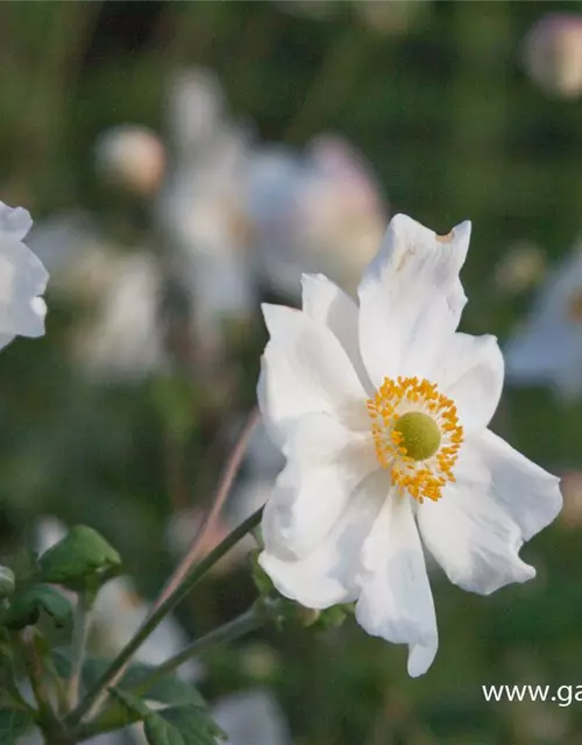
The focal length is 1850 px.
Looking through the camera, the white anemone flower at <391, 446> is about 30.6 cm away.
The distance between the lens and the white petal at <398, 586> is 29.0 cm.
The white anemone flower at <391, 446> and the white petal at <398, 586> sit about 2.6 cm from each other.
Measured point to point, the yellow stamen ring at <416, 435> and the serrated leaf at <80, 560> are 5.9 cm apart.
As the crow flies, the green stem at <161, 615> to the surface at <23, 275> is 5.5 cm.
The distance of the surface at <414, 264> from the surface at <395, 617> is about 5.9 cm.
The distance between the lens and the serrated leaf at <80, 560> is 28.6 cm.
